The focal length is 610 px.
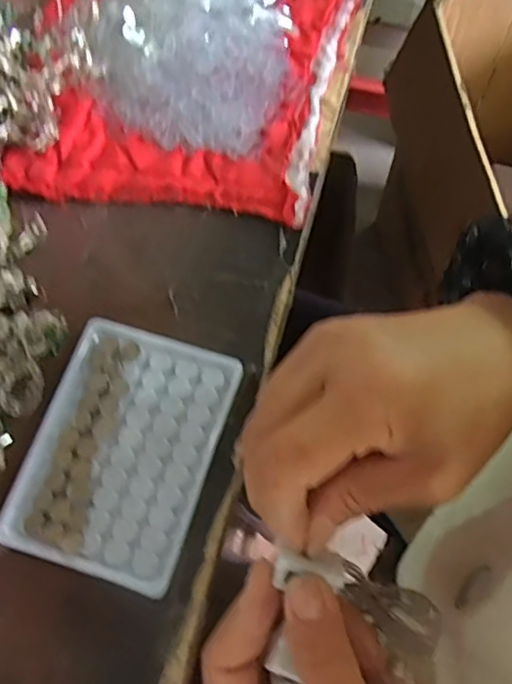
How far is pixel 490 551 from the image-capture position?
294 millimetres

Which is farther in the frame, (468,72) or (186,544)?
(468,72)

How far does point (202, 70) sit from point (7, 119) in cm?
13.1

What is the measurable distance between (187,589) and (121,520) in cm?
5.0

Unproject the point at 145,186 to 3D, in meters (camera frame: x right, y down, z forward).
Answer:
(-0.071, -0.100, 0.393)

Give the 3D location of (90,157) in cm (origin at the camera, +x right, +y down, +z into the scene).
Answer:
(-10.9, -12.2, 40.4)

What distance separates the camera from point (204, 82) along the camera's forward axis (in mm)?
413

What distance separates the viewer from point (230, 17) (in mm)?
426

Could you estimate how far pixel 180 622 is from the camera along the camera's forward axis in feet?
1.01

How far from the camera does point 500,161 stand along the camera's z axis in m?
1.01

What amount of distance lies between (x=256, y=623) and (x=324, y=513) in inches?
1.92

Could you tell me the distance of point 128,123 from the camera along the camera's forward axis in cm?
41.0

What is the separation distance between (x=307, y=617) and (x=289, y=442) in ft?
0.23

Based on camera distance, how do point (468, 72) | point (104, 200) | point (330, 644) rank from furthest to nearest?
point (468, 72) > point (104, 200) > point (330, 644)

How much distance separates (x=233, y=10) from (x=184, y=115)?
90mm

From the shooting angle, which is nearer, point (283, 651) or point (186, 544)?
point (283, 651)

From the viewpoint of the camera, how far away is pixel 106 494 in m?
0.33

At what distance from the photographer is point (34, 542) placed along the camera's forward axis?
313mm

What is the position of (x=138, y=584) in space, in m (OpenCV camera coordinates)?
(-0.060, 0.124, 0.307)

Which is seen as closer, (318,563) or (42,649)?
(318,563)

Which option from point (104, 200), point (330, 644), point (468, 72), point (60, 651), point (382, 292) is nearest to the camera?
point (330, 644)

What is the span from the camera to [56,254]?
0.38m

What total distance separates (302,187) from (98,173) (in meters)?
0.13
